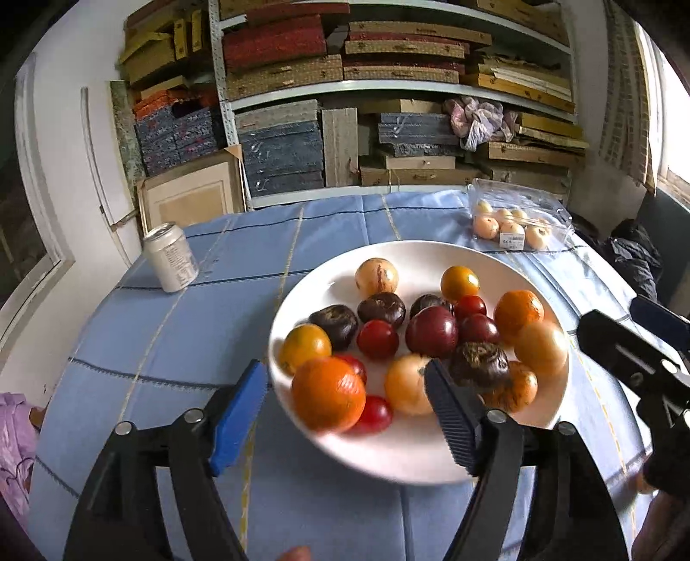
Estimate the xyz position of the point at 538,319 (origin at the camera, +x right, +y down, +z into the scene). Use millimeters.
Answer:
(160, 22, 178)

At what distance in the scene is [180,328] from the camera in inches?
10.72

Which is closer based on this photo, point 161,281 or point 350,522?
point 350,522

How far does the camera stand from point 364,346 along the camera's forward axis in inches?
8.01

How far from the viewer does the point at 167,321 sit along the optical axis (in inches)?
11.11

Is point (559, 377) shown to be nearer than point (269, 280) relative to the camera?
Yes

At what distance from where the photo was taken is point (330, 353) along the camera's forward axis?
0.641 ft

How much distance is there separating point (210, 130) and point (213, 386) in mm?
1353

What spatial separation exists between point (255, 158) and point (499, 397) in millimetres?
1327

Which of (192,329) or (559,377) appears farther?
(192,329)

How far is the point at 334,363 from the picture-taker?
14.5 cm

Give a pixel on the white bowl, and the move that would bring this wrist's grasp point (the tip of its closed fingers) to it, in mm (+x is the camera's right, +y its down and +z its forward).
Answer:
(414, 458), offset (42, 66, 6)

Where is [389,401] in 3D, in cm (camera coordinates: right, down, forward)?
(2.8, 7.1, 16.3)

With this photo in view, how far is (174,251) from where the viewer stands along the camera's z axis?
0.990 ft

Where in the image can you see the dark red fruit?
(431,331)

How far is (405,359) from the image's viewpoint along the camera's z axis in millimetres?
174

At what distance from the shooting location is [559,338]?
15.3 cm

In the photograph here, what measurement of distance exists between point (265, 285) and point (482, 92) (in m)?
1.331

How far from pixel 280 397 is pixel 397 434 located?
0.275 feet
